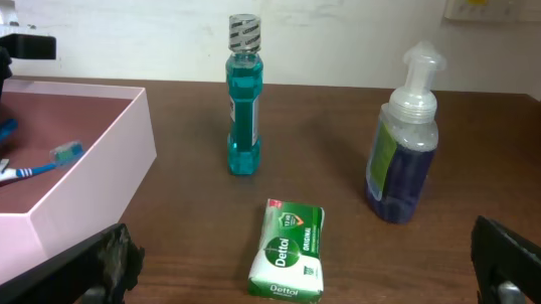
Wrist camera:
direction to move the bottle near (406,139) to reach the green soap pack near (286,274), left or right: left
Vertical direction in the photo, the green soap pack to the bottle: up.
